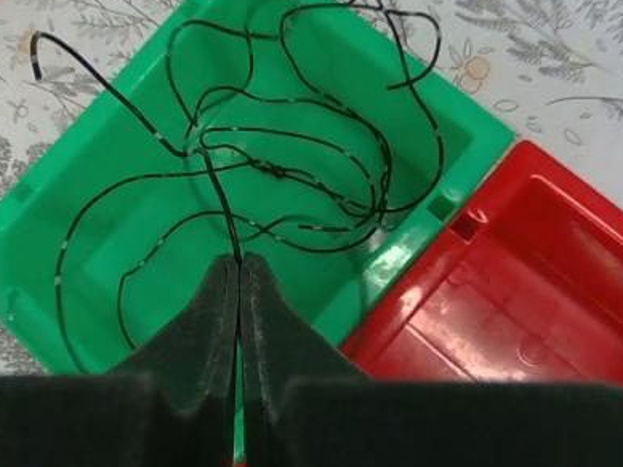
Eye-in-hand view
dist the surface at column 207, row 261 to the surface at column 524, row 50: 0.172 metres
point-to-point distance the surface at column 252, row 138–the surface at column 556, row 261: 0.137 metres
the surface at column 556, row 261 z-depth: 0.253 metres
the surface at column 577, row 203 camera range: 0.200 metres
